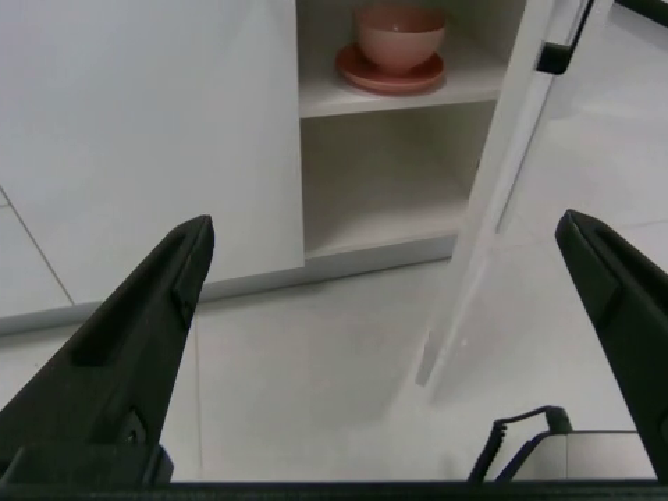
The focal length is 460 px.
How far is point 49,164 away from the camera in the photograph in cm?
56.7

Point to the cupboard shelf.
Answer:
[329,96]

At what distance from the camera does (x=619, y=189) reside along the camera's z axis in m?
1.14

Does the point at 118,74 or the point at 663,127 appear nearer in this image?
the point at 118,74

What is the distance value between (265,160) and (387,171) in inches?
13.06

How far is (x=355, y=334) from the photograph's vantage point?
79.8cm

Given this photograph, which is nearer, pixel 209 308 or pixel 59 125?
pixel 59 125

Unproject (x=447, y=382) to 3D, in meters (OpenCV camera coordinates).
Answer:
(0.186, 0.218, 0.741)

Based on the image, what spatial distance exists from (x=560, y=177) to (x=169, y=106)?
3.252ft

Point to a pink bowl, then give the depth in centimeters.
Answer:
(398, 32), 58.7 centimeters

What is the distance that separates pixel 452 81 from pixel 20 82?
1.703 feet

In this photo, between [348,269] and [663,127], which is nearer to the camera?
[348,269]

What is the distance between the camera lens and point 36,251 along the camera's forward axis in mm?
645

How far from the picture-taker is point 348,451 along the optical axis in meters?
0.67

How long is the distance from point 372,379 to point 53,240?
51.0 cm

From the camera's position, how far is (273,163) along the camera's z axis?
2.060ft

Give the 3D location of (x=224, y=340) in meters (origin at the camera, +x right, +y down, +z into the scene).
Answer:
(-0.188, 0.154, 0.786)

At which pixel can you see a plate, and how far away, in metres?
(390, 73), 0.607 metres

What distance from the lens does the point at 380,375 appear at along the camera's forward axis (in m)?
0.75

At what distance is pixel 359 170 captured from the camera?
88.2 cm
